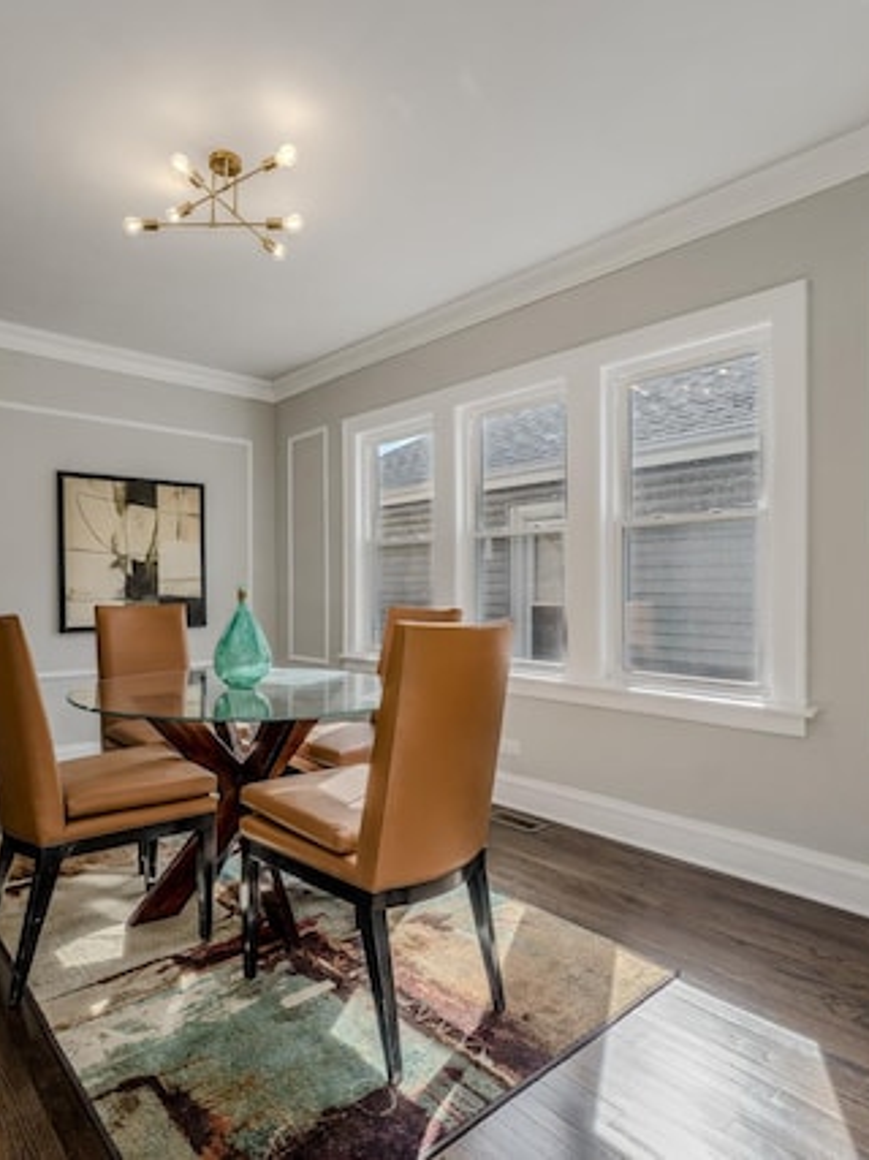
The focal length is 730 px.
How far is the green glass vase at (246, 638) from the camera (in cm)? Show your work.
Edges: (248, 594), (215, 675)
Real span ~ 30.0 cm
Apparent span = sqrt((248 - 215)**2 + (675 - 594)**2) = 87 px
Depth = focal length * real span / apparent span = 730 * 30.0 / 87 = 251.7 cm
